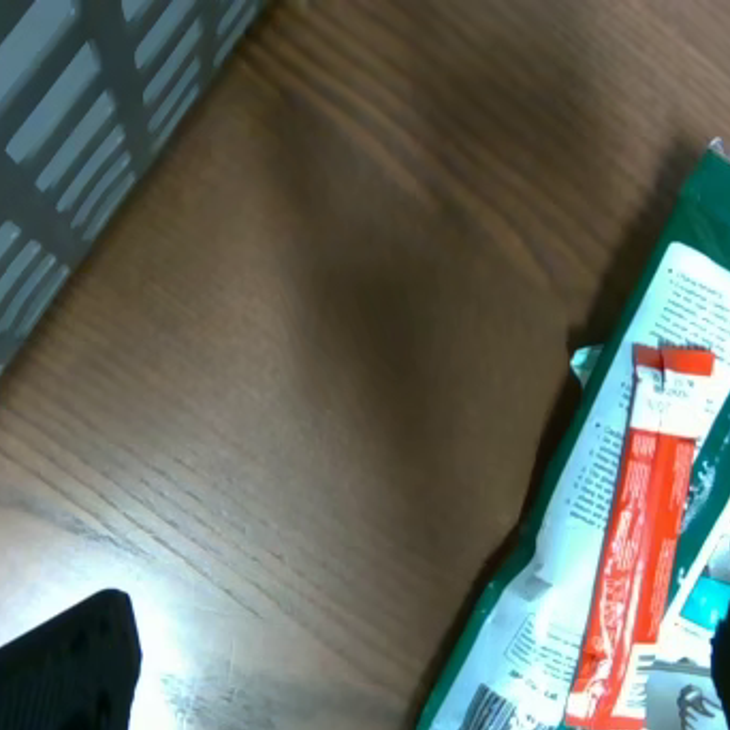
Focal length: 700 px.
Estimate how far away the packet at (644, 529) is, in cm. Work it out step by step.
Actual span ≈ 15.3 cm
Opposite edges: (607, 729), (679, 349)
Span in pixels = √((679 - 607)² + (729 - 349)²) = 387 px
Depth = focal length · actual span / span in pixels = 700 · 15.3 / 387 = 27.7 cm
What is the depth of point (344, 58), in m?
0.287
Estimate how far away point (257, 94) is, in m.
0.279
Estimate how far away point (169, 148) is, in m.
0.269
